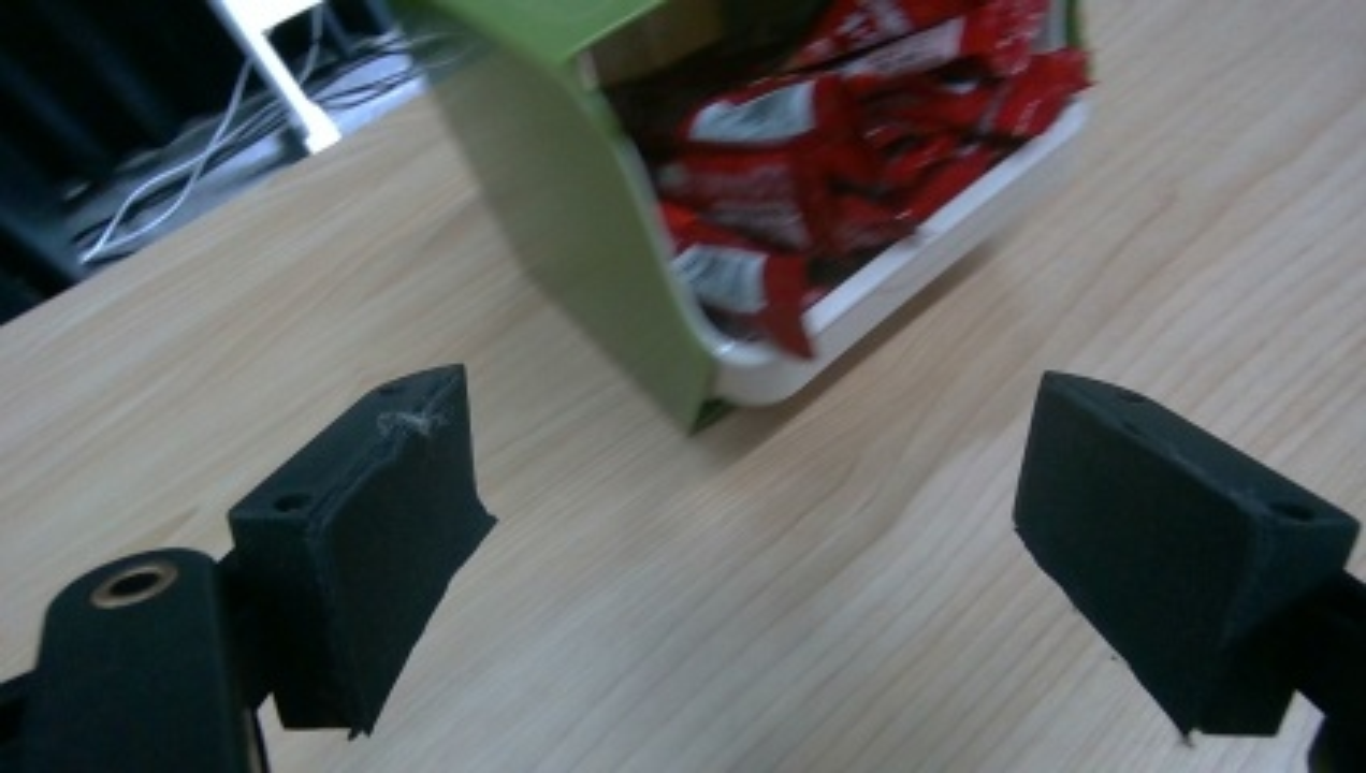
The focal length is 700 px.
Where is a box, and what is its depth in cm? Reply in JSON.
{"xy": [555, 165], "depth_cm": 16.4}
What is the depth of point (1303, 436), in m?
0.188
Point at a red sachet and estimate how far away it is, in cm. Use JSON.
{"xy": [745, 281], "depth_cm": 16.0}
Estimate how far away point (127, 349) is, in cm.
31.8
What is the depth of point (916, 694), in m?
0.171
